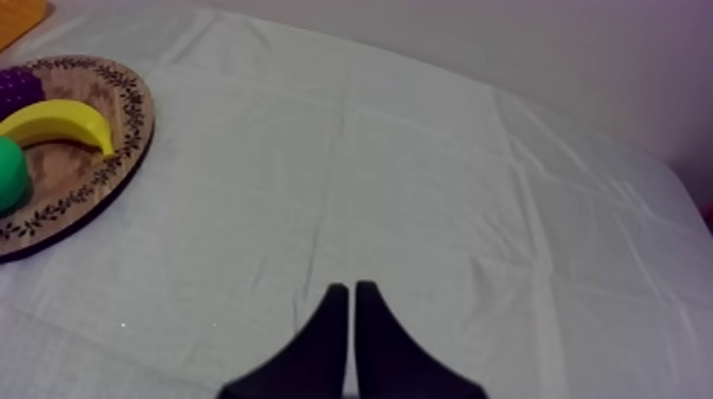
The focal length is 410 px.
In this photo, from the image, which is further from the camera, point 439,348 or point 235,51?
point 235,51

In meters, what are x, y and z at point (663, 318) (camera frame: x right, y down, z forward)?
(0.329, 0.131, 0.360)

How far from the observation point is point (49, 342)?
0.210 meters

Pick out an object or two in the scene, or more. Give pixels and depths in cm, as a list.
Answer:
- board [64, 175]: 30.6 cm
- banana [58, 121]: 30.7 cm

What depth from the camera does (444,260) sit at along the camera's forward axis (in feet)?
1.141

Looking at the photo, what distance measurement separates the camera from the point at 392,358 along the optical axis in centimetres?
7.0

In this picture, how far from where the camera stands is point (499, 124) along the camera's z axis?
54.2cm

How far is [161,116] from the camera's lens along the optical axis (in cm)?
39.2

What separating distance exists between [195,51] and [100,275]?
0.349 meters

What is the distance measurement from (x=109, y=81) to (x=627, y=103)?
777 mm

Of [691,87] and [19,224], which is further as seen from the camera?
[691,87]

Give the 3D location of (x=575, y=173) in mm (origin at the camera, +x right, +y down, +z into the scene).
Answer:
(284, -38, 515)

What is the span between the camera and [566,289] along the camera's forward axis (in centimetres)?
35.8

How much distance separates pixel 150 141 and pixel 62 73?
19.5cm

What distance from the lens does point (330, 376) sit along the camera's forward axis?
0.065 metres

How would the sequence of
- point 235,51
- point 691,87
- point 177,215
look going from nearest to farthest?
1. point 177,215
2. point 235,51
3. point 691,87

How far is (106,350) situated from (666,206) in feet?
2.412

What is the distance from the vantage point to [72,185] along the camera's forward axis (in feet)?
0.949
